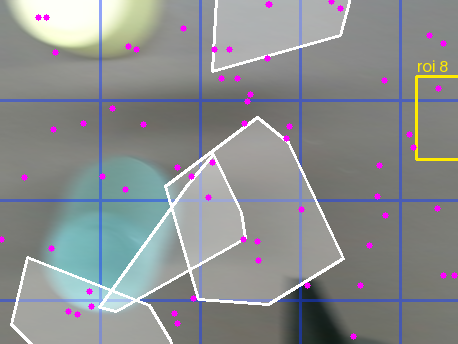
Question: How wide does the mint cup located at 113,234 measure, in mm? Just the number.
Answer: 62

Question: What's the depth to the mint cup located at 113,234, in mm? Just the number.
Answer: 255

